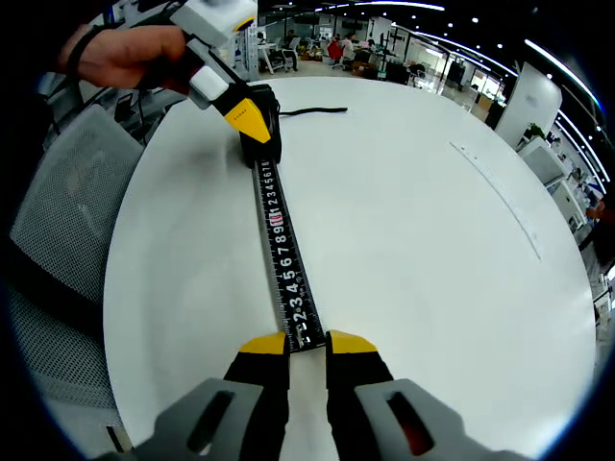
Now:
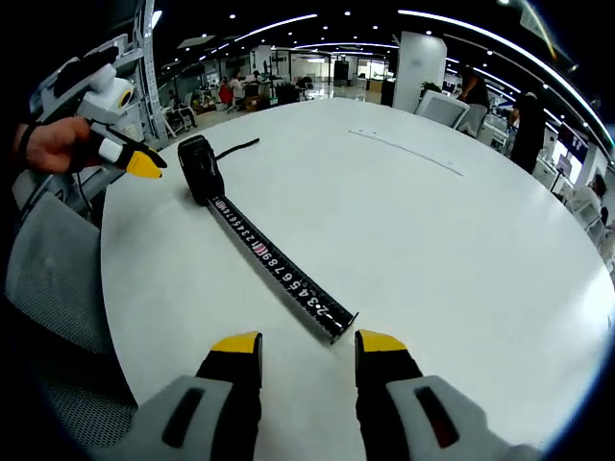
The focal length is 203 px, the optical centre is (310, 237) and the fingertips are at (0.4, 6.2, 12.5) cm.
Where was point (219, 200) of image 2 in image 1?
[268, 166]
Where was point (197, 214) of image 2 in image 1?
[237, 175]
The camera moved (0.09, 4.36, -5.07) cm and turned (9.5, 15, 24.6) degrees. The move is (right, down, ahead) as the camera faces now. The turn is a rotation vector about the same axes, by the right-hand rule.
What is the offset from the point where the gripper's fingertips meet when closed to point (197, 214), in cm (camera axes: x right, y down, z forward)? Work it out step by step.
Same point in image 1: (237, 175)
Lens distortion: significant, but it mostly cancels in the depth
Corrected for the turn = (237, 175) rotated by (-9.5, -15, -24.6) degrees = (158, 255)
Disparity in y = 255 - 214 = 41 px
Pixels from centre = 255 - 237 = 18 px
Depth = (focal length · move down - pixels from centre · move ahead) / disparity = (203 · 4.36 - 18 · (-5.07)) / 41 = (885.08 - (-91.26)) / 41 = 976.34 / 41 = 23.8 cm
Right of the camera ≈ -15.0 cm
Down from the camera ≈ -3.0 cm
Offset = (right, down, depth) - fingertips = (-15.0, -3.0, 23.8) - (0.4, 6.2, 12.5) = (-15.4, -9.2, 11.3) cm
If I closed now, would that point be between the fingertips? no
